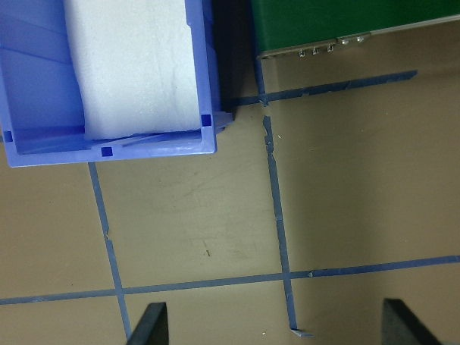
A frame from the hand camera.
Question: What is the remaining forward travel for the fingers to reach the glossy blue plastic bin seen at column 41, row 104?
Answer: It's 21.2 cm.

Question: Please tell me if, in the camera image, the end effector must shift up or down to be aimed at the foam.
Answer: That's a move up.

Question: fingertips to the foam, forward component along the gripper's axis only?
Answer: Around 25.9 cm forward.

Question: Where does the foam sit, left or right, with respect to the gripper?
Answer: For the foam, it's left.

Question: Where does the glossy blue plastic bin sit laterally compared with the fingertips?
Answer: Roughly 22.2 cm left for the glossy blue plastic bin.

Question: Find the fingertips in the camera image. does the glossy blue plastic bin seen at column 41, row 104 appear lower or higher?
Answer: The glossy blue plastic bin seen at column 41, row 104 is higher in the camera image.

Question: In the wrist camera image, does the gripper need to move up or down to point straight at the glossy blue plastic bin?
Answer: Up, in its own frame.

